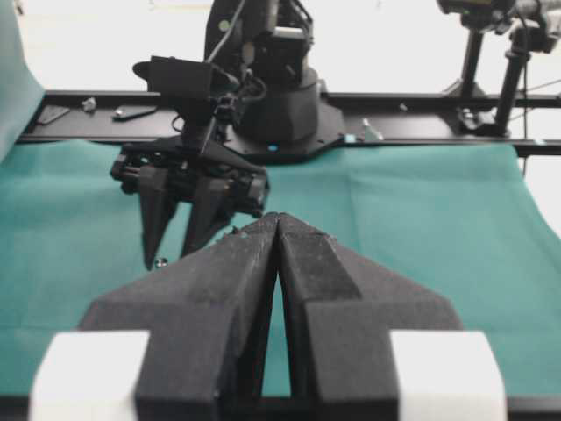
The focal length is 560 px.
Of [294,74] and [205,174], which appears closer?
[205,174]

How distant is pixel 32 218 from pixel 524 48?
0.613m

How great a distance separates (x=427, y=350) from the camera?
0.053m

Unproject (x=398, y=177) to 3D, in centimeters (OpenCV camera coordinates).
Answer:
(14.3, -3.3, 62.3)

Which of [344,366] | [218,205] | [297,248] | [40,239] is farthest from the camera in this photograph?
[40,239]

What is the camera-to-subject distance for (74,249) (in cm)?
52.0

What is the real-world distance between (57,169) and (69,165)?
0.046 feet

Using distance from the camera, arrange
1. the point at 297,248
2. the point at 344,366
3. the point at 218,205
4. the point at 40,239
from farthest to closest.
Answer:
the point at 40,239, the point at 218,205, the point at 297,248, the point at 344,366

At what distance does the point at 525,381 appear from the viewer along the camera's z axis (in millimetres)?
428

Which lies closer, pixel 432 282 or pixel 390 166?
pixel 432 282

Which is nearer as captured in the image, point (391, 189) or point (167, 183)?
point (167, 183)

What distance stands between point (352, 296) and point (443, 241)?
0.508 metres

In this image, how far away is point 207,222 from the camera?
1.312 feet

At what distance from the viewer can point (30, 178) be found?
607mm

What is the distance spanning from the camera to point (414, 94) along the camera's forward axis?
78.1 cm

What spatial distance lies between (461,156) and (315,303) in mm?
638

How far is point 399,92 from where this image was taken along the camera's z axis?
0.791m

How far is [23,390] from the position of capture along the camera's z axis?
39.7 centimetres

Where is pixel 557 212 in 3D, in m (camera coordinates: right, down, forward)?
(0.312, 0.006, 0.602)

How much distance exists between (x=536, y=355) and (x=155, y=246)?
0.314 m

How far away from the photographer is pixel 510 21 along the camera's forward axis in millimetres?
662

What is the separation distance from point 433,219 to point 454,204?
0.038 metres

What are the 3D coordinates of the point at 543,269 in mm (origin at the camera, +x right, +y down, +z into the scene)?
(255, 58, 519)
